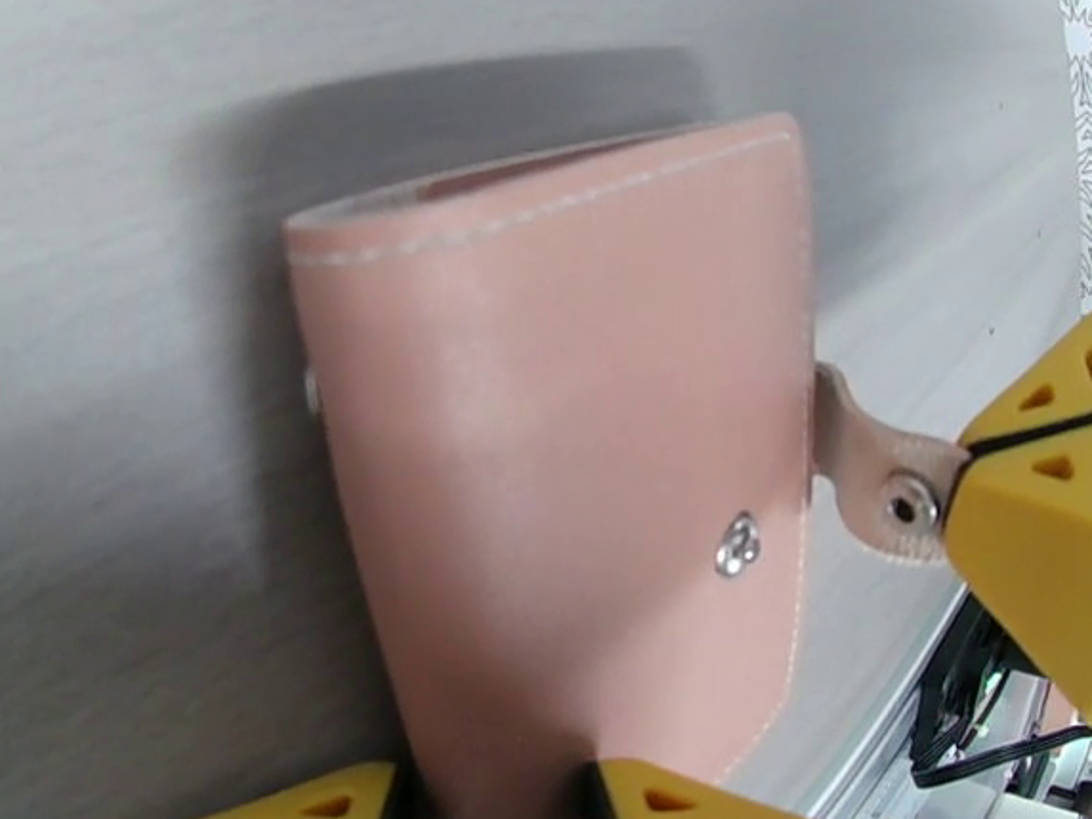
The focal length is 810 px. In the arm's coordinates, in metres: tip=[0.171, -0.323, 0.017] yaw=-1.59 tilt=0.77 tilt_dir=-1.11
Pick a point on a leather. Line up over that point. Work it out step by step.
Leather: pixel (558, 462)
Where the gripper would land: (486, 810)
Error right in the picture ≈ -0.003 m
Error up in the picture ≈ 0.047 m
Picture right, in the arm's axes = (cos(yaw), sin(yaw)) = (cos(-1.59), sin(-1.59)) = (-0.019, -1.000)
Picture up, in the arm's axes = (-sin(yaw), cos(yaw)) = (1.000, -0.019)
Move = error right × picture right + error up × picture up = -0.003 × (-0.019, -1.000) + 0.047 × (1.000, -0.019) = (0.047, 0.002) m
New position = tip + move = (0.171, -0.323) + (0.047, 0.002) = (0.218, -0.321) m
Distance to move = √(0.047² + 0.002²) = 0.047 m
Lined up already (within 0.02 m)? 0.047 ≥ 0.02, so no
